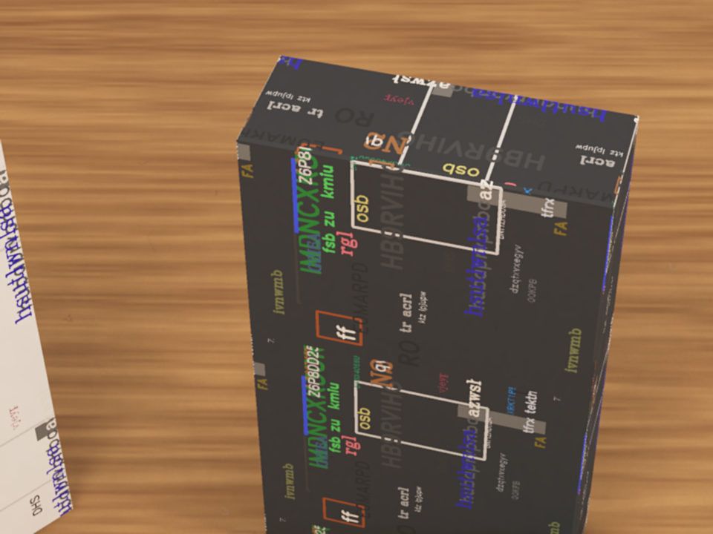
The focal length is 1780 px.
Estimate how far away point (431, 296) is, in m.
0.450
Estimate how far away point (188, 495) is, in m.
0.560
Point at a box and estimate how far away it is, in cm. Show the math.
Position in the image: (428, 300)
Edges: (247, 291), (610, 337)
Size in pixels = √((610 − 247)² + (337 − 291)²) = 366 px
Real size ≈ 9.7 cm
Depth = focal length × real size / size in pixels = 1780 × 9.7 / 366 = 47.2 cm
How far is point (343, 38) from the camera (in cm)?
73.0
